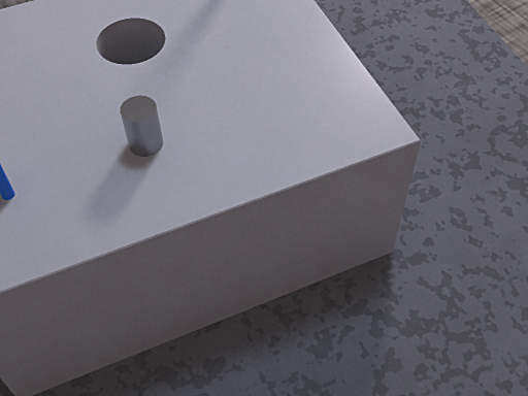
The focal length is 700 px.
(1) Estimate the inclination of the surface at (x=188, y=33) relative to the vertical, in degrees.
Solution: 90°
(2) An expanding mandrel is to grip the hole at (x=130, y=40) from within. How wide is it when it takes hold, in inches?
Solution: 1.2 in
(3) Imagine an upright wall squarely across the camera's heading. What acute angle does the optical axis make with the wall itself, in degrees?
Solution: 36°
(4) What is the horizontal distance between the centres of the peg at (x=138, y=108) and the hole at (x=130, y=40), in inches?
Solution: 2.3 in
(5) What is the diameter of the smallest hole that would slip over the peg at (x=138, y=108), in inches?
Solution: 0.5 in
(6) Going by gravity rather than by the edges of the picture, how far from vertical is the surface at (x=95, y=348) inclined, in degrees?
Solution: 0°
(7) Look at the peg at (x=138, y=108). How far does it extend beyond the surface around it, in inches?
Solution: 0.7 in
